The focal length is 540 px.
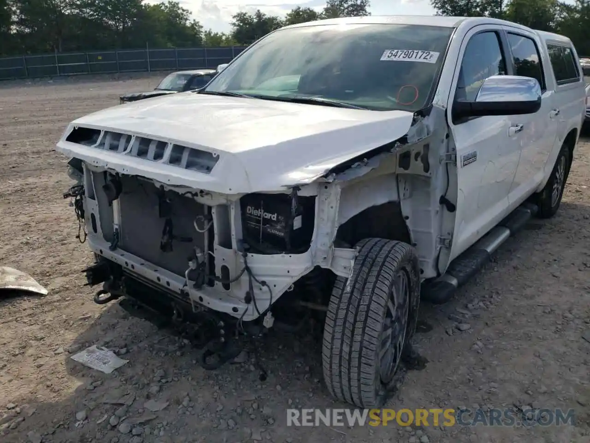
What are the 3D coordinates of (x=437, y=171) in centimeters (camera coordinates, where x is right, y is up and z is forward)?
(84, 29, 319)

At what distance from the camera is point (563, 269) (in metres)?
4.80

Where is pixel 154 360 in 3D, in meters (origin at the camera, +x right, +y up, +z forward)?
(-0.86, -0.85, 3.33)

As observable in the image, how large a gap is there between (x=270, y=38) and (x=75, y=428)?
3.13 metres

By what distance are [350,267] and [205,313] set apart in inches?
29.9

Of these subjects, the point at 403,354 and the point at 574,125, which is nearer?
the point at 403,354

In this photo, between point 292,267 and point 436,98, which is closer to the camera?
point 292,267

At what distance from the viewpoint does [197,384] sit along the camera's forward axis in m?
3.11

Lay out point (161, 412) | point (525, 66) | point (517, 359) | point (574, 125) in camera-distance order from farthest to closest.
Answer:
point (574, 125) > point (525, 66) > point (517, 359) > point (161, 412)

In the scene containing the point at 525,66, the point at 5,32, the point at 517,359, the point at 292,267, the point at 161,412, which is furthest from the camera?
the point at 5,32

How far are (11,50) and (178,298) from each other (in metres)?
46.8

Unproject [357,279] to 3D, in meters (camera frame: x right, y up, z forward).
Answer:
(0.31, -0.29, 2.71)

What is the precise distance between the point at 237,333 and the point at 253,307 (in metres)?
0.21

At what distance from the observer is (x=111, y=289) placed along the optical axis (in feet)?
10.7

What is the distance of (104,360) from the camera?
3.32 m

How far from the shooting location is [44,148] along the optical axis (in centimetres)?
1005

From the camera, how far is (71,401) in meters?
2.96

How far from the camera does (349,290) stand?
2676 mm

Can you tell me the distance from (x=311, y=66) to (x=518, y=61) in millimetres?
1898

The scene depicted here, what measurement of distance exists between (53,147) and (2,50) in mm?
37561

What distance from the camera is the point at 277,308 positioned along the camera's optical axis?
288 centimetres

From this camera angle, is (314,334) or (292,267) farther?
(314,334)

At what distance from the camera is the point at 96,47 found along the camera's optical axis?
46.5 metres
